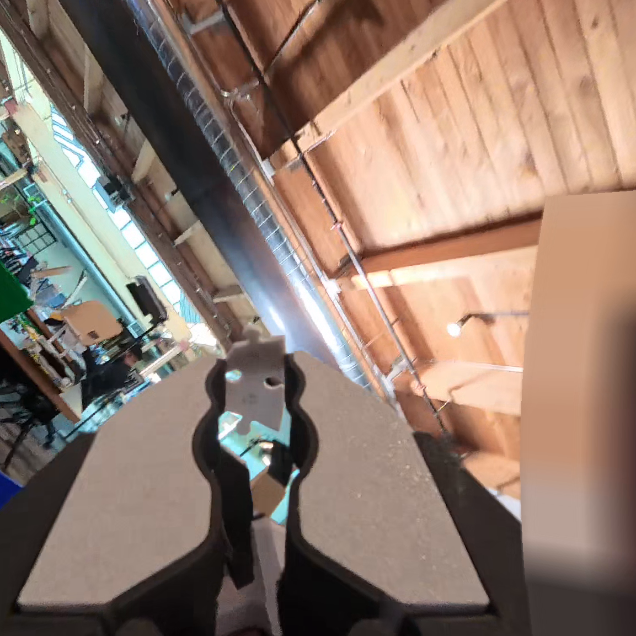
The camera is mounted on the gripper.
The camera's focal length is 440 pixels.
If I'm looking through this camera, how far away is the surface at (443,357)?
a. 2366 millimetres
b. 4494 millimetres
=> b.
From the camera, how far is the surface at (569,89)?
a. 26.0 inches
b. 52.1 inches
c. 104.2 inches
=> c.
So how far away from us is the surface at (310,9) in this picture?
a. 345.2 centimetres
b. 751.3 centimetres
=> a.
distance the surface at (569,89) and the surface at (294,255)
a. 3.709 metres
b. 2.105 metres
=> b.
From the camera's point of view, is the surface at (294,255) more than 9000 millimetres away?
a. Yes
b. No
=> b.
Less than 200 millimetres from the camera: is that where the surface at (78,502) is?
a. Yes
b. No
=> a.
